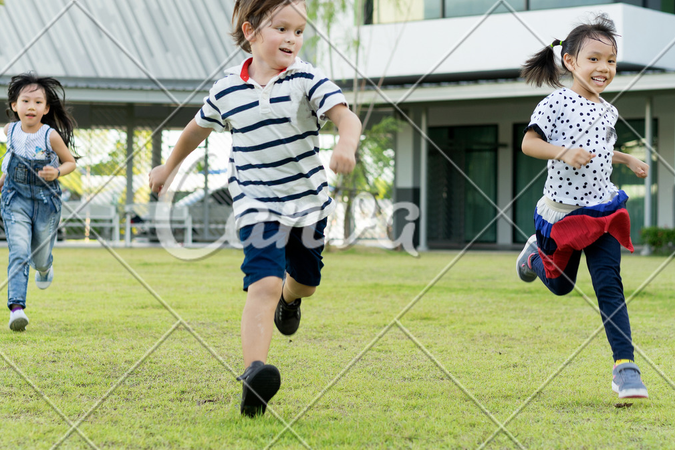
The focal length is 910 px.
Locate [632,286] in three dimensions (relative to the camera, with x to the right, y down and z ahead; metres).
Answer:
(2.58, 0.54, 8.08)

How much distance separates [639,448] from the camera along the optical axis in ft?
7.90

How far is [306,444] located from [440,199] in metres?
16.3

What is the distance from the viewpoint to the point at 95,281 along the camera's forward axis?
7667 millimetres

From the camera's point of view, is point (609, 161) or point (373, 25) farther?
point (373, 25)

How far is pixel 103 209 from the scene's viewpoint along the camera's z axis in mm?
17291

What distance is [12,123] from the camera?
4.92 metres

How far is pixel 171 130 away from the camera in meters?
18.7

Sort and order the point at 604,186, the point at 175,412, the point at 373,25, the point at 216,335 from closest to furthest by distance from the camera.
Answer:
the point at 175,412 → the point at 604,186 → the point at 216,335 → the point at 373,25

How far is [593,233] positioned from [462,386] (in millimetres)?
729

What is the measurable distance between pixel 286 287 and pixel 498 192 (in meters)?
15.0

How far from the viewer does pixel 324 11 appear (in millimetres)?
13934

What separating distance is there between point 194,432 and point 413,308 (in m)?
3.43

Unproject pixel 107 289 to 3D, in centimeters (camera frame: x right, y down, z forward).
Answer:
(-174, 49, 680)

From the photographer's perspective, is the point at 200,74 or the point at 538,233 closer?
the point at 538,233

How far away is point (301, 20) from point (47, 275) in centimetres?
272

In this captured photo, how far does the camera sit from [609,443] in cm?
245

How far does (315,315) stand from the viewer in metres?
5.31

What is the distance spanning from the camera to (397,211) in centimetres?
1699

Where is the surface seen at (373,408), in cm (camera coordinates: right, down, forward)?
(11, 57, 283)

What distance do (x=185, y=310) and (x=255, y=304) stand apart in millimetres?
2763

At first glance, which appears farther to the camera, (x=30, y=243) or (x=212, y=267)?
(x=212, y=267)

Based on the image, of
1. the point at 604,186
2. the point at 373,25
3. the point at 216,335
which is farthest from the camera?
the point at 373,25
